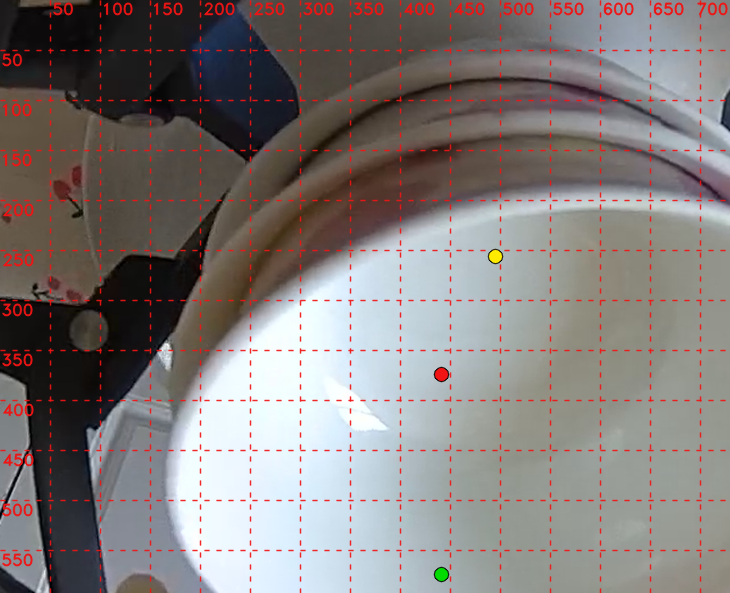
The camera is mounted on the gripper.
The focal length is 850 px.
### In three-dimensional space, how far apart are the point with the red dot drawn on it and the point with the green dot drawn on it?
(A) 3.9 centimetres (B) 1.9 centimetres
(A)

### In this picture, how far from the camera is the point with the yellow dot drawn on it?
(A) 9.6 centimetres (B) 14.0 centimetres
(B)

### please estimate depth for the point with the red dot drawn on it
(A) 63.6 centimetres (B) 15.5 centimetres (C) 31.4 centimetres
(B)

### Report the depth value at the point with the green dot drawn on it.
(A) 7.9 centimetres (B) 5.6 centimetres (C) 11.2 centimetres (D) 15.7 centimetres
(D)

